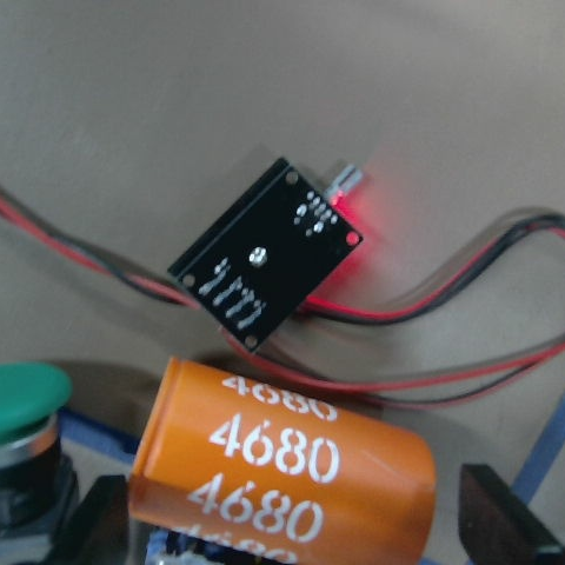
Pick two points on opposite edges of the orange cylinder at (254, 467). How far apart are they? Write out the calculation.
Actual size ~ 7.7 cm
Edges: (145, 434), (430, 521)
Size in the image = sqrt((430 - 145)**2 + (521 - 434)**2) = 298 px
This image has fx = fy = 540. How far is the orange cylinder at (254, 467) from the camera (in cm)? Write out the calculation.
Depth = focal length * actual size / size in the image = 540 * 7.7 / 298 = 14.0 cm
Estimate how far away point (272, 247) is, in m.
0.163
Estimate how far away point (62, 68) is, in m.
0.165
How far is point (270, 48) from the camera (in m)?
0.170
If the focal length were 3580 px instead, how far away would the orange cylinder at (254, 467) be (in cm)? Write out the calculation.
Depth = focal length * actual size / size in the image = 3580 * 7.7 / 298 = 92.5 cm
